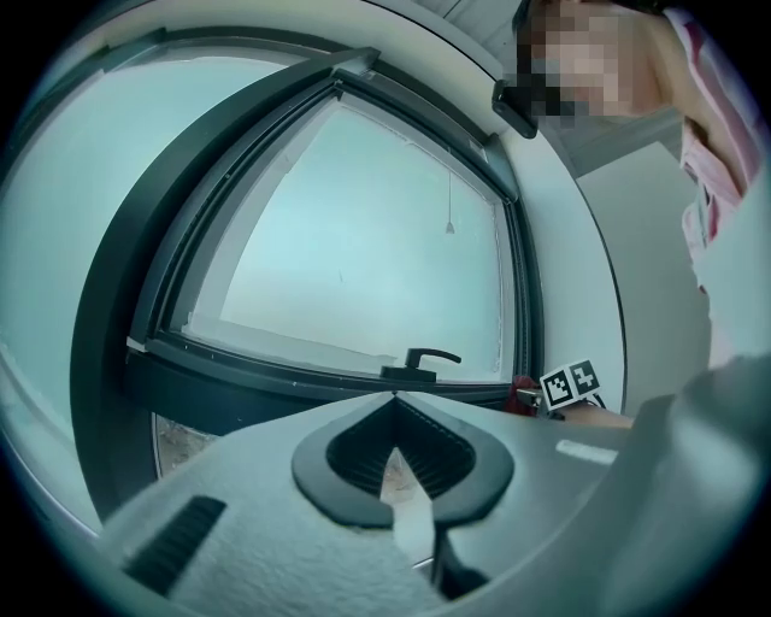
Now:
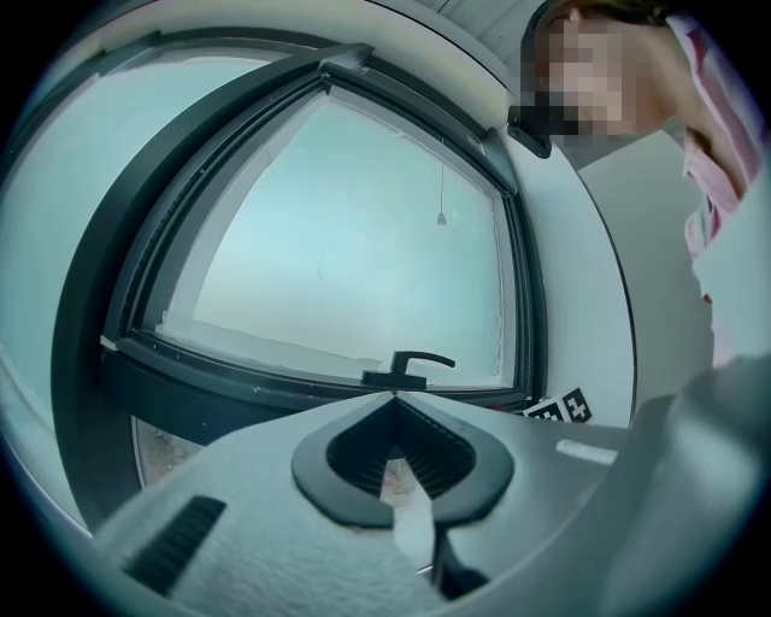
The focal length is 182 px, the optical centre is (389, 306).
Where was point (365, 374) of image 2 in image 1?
[384, 368]
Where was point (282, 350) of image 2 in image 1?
[307, 347]
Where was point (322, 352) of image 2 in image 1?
[343, 349]
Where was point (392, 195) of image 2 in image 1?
[402, 203]
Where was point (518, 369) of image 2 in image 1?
[517, 366]
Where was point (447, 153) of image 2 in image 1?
[452, 161]
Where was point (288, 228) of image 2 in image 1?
[310, 233]
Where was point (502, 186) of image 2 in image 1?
[503, 192]
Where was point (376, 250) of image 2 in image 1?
[390, 255]
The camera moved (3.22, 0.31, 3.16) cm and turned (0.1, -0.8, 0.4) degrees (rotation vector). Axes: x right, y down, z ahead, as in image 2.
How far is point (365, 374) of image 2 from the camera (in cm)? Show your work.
Same point in image 1: (384, 368)
Lens distortion: small
Without the rotation = (384, 368) rotated by (-0.1, 0.8, -0.4) degrees = (387, 368)
Shift in x = 387 - 365 = 22 px
Pixels from centre = 387 - 389 = -2 px
Depth = (focal length * move right - pixels from centre * move ahead) / shift = (182 * 3.22 - (-2) * 3.16) / 22 = (586.04 - (-6.32)) / 22 = 592.36 / 22 = 26.9 cm
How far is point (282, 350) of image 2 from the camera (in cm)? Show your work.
Same point in image 1: (307, 347)
Lens distortion: too large to triangulate
Estimated depth ≈ 24.5 cm
